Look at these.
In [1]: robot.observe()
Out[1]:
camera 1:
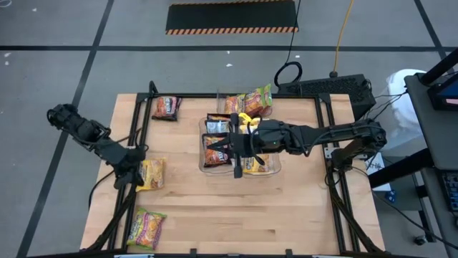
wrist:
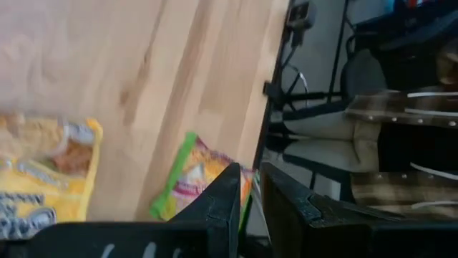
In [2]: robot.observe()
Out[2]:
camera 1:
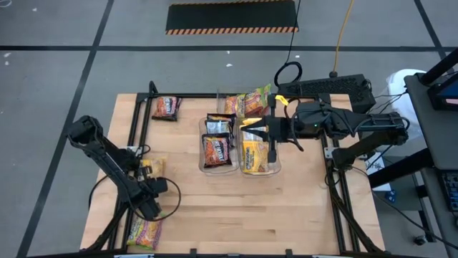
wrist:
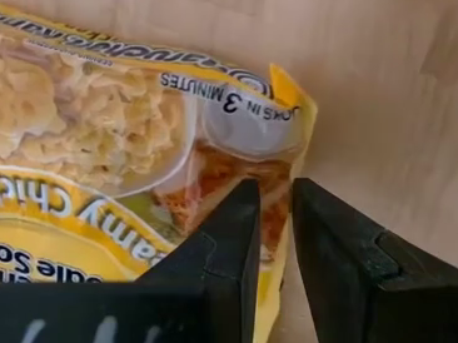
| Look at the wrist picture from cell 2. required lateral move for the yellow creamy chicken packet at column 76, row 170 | left |
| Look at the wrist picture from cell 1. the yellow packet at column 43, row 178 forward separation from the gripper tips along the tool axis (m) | 0.078 |
